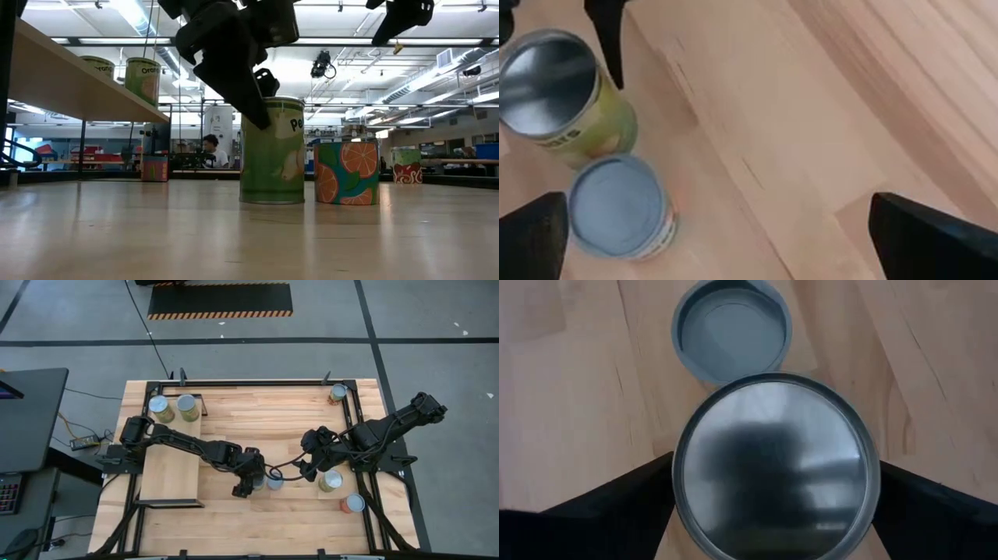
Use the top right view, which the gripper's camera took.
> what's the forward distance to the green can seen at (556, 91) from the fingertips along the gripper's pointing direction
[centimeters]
16 cm
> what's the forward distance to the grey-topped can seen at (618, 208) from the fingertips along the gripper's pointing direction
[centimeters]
15 cm
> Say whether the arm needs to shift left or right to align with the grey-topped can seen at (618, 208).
left
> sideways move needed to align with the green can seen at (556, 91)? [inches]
3 in left
